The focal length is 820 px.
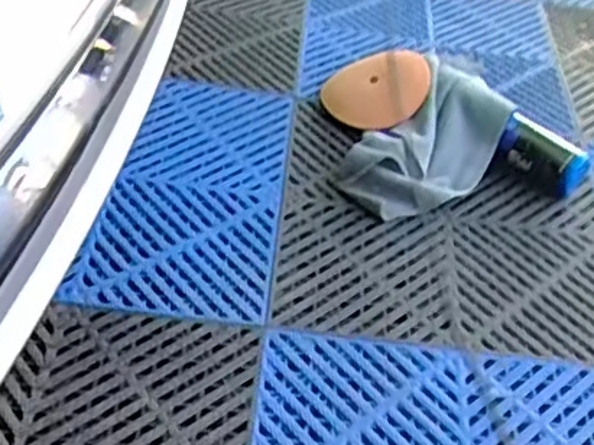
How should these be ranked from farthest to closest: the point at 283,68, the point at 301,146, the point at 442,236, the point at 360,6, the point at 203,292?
1. the point at 360,6
2. the point at 283,68
3. the point at 301,146
4. the point at 442,236
5. the point at 203,292

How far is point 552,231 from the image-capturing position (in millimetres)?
1024

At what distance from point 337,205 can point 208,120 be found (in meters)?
0.22

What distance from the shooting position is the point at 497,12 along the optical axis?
143.8 cm

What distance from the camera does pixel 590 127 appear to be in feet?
4.21

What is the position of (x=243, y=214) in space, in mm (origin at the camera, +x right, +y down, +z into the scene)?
(-63, -9, 975)

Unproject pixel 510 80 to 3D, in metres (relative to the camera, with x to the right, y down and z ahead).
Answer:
(0.338, -0.225, 1.291)

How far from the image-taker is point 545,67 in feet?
4.33

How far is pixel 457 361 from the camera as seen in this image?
0.84 m

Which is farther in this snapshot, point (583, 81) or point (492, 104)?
point (583, 81)

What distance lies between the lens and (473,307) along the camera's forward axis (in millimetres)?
904

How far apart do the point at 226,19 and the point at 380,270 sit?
0.55 metres

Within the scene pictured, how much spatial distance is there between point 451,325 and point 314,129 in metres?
0.37

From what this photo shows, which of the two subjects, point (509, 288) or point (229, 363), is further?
point (509, 288)

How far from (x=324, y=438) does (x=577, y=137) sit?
2.060 ft

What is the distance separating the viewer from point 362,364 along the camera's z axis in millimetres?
832

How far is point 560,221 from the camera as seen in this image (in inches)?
41.37

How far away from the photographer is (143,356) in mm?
810

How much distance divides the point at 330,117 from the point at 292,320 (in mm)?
371

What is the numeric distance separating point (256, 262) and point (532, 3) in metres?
0.86

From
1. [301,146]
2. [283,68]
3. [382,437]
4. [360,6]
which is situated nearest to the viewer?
[382,437]

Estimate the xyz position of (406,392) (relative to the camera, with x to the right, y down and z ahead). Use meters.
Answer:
(0.109, 0.169, 0.814)

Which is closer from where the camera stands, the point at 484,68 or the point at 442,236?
the point at 442,236
